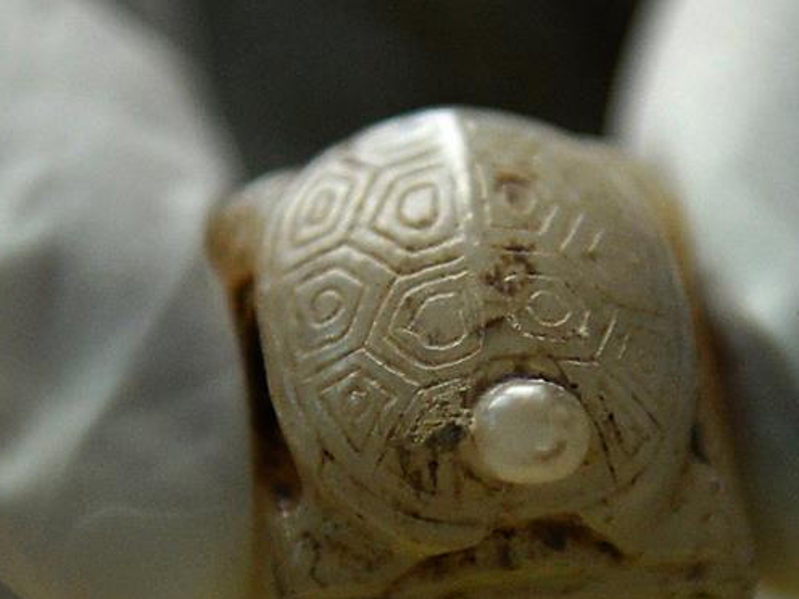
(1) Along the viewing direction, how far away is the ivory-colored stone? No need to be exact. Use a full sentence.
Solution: The image puts the ivory-colored stone at a depth of 3 inches.
